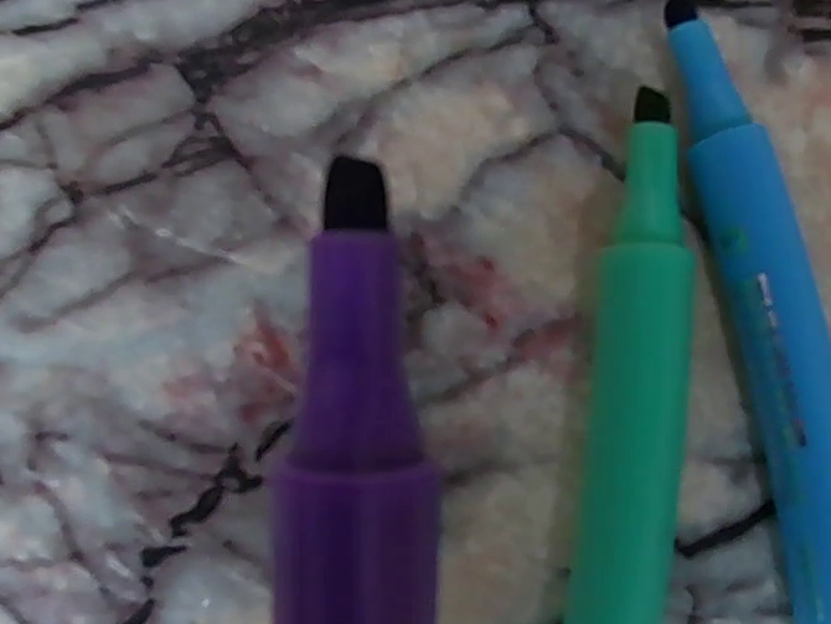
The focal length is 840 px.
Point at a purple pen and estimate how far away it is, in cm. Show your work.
Location: (355, 516)
Endpoints: (273, 530), (438, 530)
Size in the image = 438 - 273 = 165 px
Actual size ≈ 1.3 cm
Distance from the camera = focal length × actual size / size in the image = 840 × 1.3 / 165 = 6.6 cm
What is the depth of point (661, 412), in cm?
11.1
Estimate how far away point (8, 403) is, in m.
0.132
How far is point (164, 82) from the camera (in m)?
0.137
